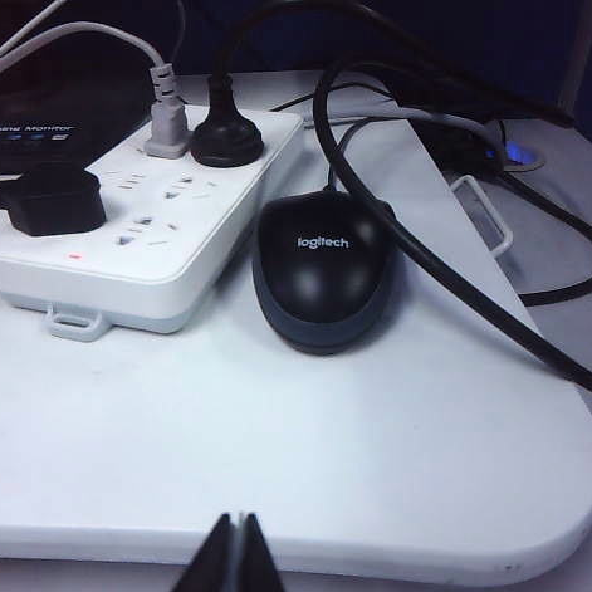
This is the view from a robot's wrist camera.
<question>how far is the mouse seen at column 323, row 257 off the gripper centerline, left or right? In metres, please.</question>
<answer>0.019 m right or so.</answer>
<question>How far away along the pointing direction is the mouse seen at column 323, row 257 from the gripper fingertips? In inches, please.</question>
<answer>5.1 in forward.</answer>
